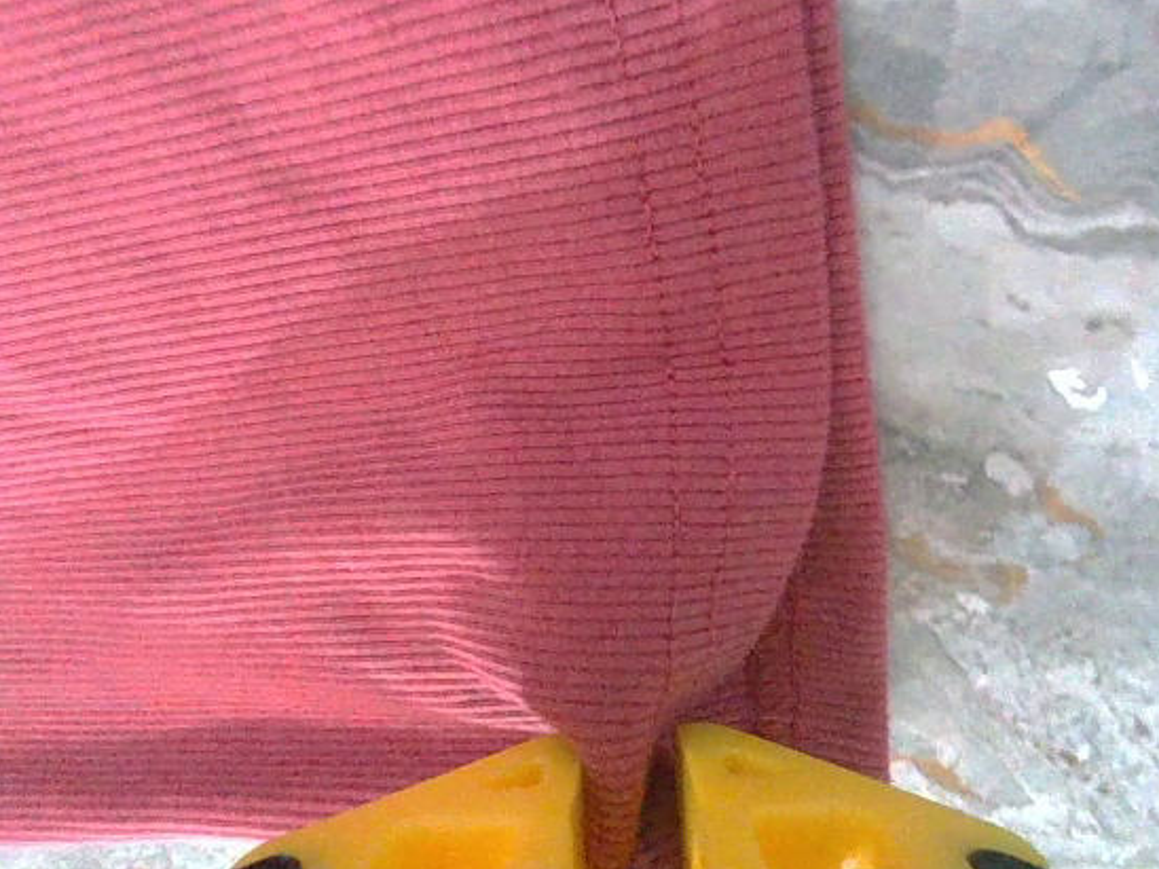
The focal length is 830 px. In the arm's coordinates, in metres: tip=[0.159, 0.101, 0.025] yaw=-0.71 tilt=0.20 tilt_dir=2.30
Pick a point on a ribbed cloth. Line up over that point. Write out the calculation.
Ribbed cloth: at (409, 417)
Going straight down, the gripper lands at: (636, 768)
Error right in the image ≈ -0.030 m
Error up in the image ≈ 0.035 m
Image right, in the arm's axes = (cos(yaw), sin(yaw)) = (cos(-0.71), sin(-0.71)) = (0.758, -0.652)
Image up, in the arm's axes = (-sin(yaw), cos(yaw)) = (0.652, 0.758)
Move = error right × image right + error up × image up = -0.030 × (0.758, -0.652) + 0.035 × (0.652, 0.758) = (0.000, 0.046) m
Goal = tip + move = (0.159, 0.101) + (0.000, 0.046) = (0.159, 0.147) m
Length of the move = √(0.000² + 0.046²) = 0.046 m
Lined up before moving (within 0.02 m)? 0.046 ≥ 0.02, so no
